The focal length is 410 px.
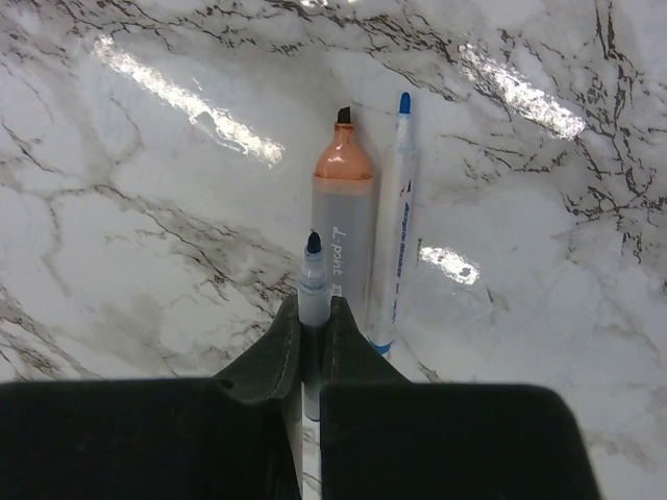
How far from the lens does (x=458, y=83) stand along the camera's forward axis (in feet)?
0.482

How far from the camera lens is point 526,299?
6.91 inches

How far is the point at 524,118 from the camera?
14.7 centimetres

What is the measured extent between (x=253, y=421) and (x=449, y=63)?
14.0 cm

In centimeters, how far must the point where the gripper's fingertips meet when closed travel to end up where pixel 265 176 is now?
6.2

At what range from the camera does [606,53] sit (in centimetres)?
13.5

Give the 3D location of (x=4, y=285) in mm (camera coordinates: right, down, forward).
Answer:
(-186, 19, 227)

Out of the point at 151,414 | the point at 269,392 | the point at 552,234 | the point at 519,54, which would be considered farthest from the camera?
the point at 552,234

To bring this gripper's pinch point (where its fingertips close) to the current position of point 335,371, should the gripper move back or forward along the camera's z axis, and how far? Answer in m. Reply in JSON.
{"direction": "back", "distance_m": 0.068}

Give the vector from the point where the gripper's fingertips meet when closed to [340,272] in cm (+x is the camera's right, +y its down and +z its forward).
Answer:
(0.8, -1.1, 2.1)

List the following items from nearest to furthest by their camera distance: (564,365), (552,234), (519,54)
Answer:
(519,54) < (552,234) < (564,365)

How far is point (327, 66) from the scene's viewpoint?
0.152 m

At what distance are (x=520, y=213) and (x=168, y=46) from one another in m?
0.154

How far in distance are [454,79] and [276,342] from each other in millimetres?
112

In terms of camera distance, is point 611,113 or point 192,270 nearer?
point 611,113

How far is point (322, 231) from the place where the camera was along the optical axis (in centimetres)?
16.5

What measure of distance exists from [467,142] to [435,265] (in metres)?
0.052

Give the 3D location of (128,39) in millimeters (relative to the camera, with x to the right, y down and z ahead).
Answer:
(-82, -85, 161)

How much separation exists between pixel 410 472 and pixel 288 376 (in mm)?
54

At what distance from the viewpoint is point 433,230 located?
170 mm

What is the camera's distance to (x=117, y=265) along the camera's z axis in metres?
0.207

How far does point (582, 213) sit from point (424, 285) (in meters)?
0.068

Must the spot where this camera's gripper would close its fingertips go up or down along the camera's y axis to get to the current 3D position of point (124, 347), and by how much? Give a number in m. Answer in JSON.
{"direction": "down", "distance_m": 0.034}

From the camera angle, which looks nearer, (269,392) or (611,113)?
(269,392)

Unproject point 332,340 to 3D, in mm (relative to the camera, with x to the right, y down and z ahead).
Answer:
(-1, 22, 100)

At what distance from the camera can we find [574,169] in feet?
0.497

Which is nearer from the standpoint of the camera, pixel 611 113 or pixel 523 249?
pixel 611 113
